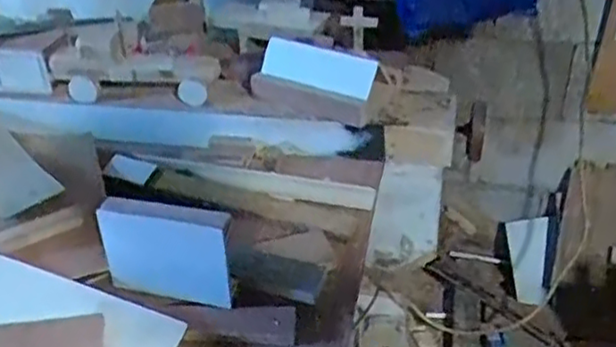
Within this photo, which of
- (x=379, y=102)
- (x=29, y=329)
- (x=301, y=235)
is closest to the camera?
(x=29, y=329)

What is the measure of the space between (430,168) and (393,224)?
0.138 meters

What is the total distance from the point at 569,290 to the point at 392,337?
22.07 inches

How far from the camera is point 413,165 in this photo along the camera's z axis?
3.347 ft

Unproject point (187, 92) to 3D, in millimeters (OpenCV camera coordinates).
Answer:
(-197, -132, 1115)

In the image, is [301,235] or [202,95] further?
[202,95]

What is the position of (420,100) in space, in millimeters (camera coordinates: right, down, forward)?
(183, -118, 1111)

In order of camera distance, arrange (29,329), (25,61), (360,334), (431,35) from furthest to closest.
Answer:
1. (431,35)
2. (360,334)
3. (25,61)
4. (29,329)

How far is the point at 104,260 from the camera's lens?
797mm

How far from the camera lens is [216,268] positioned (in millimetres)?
749

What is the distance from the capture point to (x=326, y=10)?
1464 mm

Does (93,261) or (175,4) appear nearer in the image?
(93,261)

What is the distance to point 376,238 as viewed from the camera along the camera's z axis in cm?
91.2

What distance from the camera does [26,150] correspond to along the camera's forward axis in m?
1.032

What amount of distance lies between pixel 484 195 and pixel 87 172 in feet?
3.732

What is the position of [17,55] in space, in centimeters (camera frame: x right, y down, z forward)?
(-49.7, -20.2, 117.1)

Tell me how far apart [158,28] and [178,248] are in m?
0.951

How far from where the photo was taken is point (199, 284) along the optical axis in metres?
0.767

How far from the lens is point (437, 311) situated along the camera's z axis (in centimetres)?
178.1

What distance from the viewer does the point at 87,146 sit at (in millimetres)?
1047

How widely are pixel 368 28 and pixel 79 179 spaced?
77.1cm

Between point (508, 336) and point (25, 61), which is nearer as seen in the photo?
point (25, 61)

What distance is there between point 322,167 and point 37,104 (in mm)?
540
